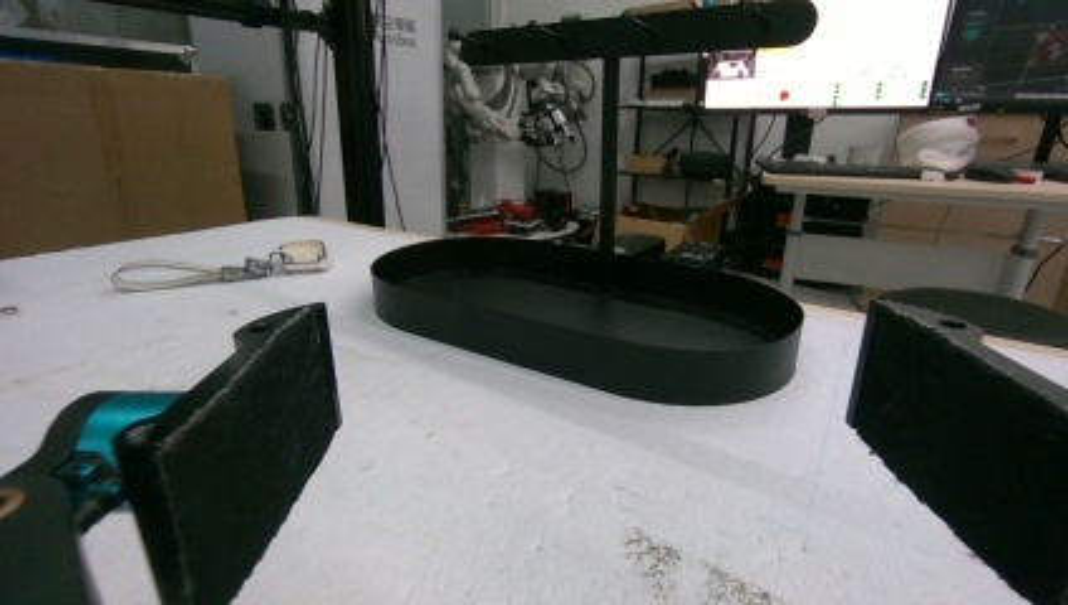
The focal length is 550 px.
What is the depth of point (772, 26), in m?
0.296
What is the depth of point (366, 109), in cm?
145.3
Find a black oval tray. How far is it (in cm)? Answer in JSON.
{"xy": [681, 334], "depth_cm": 35.7}
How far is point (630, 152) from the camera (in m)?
3.479
